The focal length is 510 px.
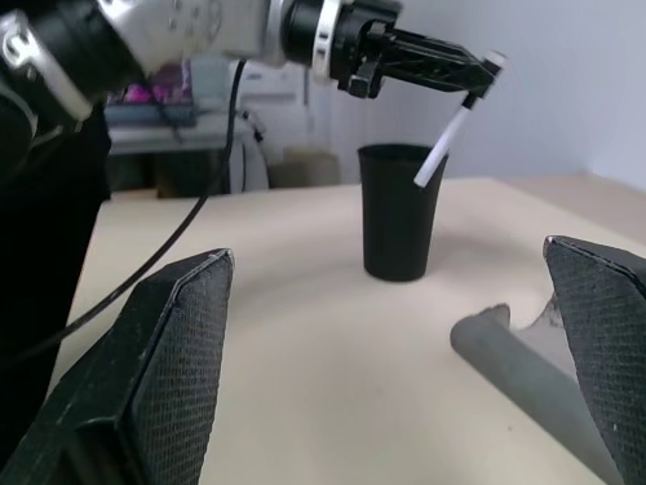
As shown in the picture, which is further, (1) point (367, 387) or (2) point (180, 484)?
(1) point (367, 387)

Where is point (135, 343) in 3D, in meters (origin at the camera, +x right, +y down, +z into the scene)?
(-0.024, 0.013, 0.067)

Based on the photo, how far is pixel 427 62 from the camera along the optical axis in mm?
348

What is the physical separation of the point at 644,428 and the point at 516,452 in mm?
241

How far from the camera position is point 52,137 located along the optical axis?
325 mm

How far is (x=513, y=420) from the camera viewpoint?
1.010 ft

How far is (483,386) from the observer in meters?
0.34

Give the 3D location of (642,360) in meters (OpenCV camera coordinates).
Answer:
(0.045, 0.017, 0.070)

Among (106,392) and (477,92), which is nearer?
(106,392)

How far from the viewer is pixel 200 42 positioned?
0.34 m

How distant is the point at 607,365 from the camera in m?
0.08

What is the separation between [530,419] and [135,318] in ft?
0.98

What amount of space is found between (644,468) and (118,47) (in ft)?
1.06

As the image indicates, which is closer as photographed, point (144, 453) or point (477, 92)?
point (144, 453)

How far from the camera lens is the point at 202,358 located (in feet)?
0.26

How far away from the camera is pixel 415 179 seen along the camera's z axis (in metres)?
0.40
